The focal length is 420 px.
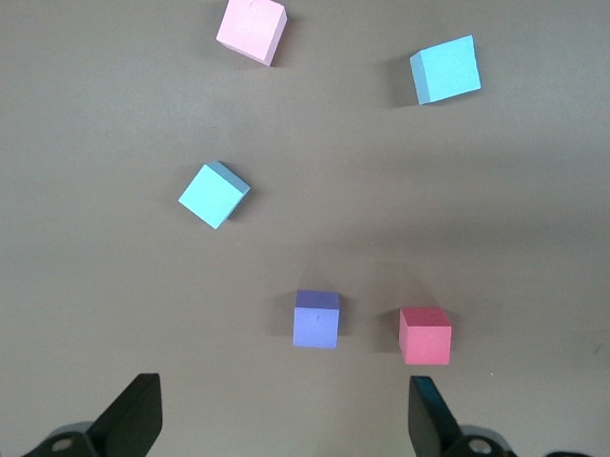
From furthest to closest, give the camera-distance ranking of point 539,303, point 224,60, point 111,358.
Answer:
point 111,358
point 539,303
point 224,60

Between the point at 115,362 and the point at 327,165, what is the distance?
456mm

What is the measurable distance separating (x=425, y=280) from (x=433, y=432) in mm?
514

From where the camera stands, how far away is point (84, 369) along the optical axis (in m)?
0.672

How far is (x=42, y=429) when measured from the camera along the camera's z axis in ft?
2.308

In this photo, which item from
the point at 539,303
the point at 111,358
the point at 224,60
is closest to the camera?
the point at 224,60

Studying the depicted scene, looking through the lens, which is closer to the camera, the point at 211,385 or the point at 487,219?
the point at 487,219

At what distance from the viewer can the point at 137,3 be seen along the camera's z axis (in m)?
0.541

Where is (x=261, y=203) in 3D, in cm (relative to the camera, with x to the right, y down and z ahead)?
(-6.1, -3.5, 59.5)

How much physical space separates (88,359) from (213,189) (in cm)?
37.3

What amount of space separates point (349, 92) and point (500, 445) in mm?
507

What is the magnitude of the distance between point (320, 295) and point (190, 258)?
0.197m

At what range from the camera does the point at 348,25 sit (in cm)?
53.6

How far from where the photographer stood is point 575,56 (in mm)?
532

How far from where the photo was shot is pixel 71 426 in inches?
27.53

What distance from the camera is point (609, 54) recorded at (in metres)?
0.529

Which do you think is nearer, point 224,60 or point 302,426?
point 224,60

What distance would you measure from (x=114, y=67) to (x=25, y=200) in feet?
0.767

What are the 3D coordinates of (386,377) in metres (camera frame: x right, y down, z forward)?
(0.128, 0.234, 0.652)

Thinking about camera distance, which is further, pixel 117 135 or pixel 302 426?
pixel 302 426

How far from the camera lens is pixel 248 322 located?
2.099 ft

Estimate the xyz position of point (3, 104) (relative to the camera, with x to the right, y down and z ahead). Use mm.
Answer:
(-408, -168, 577)

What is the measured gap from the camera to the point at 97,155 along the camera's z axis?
58.9cm
